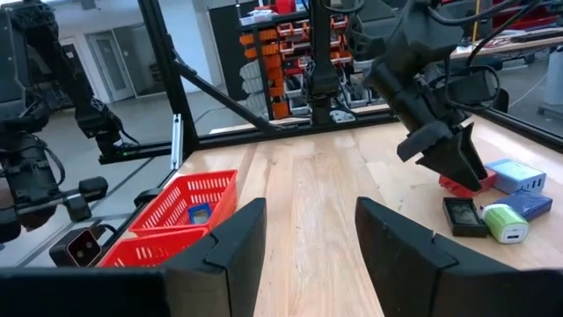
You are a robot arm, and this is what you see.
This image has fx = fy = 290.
Sideways, where's the light blue block compared to the fingertips?
Answer: right 29.8 centimeters
please estimate depth for the light blue block
Answer: 36.9 centimeters
